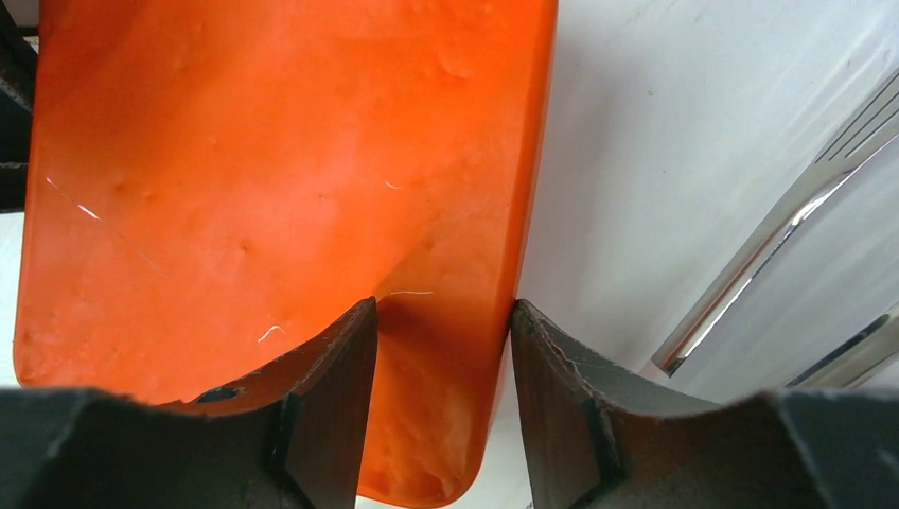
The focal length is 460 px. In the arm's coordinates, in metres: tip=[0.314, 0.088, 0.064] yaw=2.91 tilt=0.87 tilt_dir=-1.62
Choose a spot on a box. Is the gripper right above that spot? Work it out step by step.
Box: pixel (265, 159)
Going straight down, the gripper lands at: (442, 307)
Gap right in the picture ~ -0.061 m
Gap up in the picture ~ 0.049 m
Picture right, in the arm's axes = (cos(yaw), sin(yaw)) = (cos(2.91), sin(2.91)) = (-0.973, 0.230)
Picture up, in the arm's axes = (-sin(yaw), cos(yaw)) = (-0.230, -0.973)
Move = gap right * picture right + gap up * picture up = -0.061 * (-0.973, 0.230) + 0.049 * (-0.230, -0.973) = (0.048, -0.062) m
Target = tip + move = (0.314, 0.088) + (0.048, -0.062) = (0.362, 0.026) m
Length of the move = sqrt(0.048**2 + (-0.062)**2) = 0.078 m
Lined up (within 0.02 m)? 0.078 >= 0.02, so no
